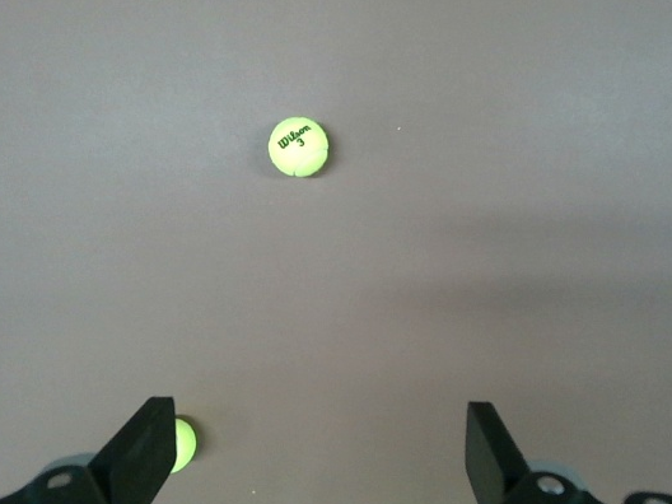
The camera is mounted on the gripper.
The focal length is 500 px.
[INFO] the tennis ball near (299, 144) offset left or right of the fingertips: 4.9 centimetres left.
[INFO] the tennis ball near (299, 144) depth along approach from the gripper tips: 39.6 centimetres.
